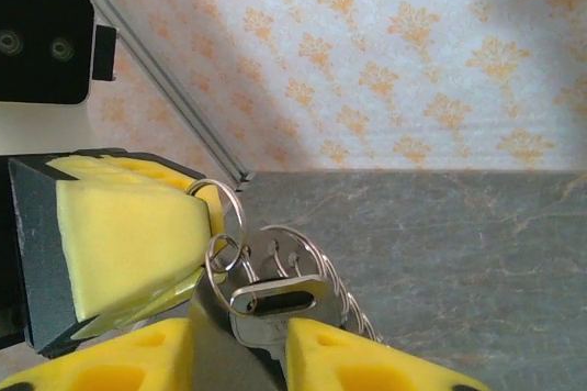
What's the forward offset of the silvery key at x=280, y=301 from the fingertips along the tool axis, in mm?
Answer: 7 mm
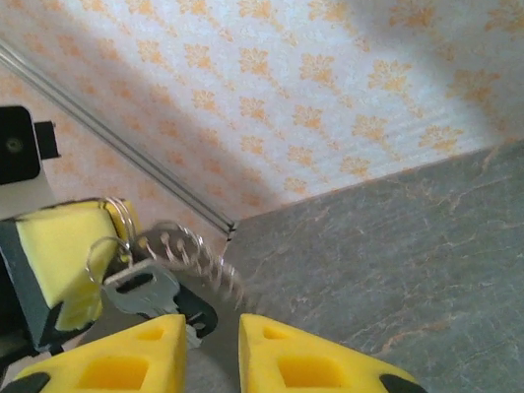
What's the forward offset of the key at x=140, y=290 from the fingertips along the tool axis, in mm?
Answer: 40 mm
